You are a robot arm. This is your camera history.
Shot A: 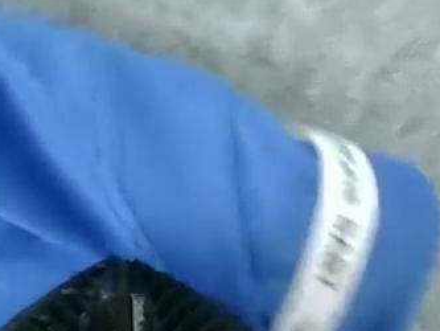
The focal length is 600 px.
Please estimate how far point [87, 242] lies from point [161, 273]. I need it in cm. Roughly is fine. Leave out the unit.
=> 2
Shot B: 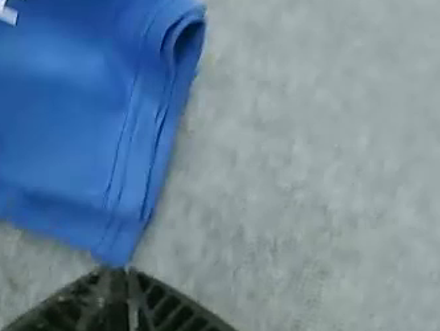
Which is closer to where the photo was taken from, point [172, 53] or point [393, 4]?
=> point [172, 53]
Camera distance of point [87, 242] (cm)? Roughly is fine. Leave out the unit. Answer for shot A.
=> 14
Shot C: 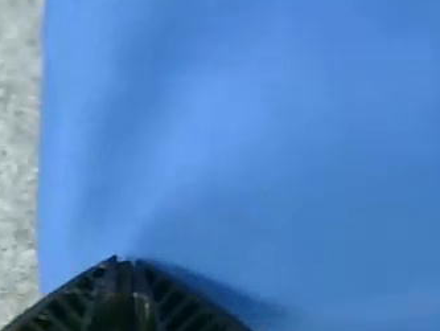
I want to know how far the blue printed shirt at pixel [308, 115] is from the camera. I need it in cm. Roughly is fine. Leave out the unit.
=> 13
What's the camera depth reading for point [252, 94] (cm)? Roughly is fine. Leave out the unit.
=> 13
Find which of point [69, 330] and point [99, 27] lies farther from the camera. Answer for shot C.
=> point [99, 27]
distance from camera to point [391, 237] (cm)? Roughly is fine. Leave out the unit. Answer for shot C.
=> 13
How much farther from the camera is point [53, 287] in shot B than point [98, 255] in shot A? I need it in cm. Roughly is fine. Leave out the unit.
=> 13
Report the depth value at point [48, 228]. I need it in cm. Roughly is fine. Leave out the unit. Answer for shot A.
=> 13
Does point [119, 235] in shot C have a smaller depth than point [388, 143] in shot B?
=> Yes.
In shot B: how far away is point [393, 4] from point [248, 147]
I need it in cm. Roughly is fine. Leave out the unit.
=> 19
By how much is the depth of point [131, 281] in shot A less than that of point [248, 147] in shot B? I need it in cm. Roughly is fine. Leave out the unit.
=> 23
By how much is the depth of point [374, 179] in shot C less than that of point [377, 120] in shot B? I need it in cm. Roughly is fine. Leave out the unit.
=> 27
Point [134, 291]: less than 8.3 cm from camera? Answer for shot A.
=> No.
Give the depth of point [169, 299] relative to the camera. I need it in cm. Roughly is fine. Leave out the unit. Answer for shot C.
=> 12
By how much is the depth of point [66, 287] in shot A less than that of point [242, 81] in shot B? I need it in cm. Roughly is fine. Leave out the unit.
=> 25
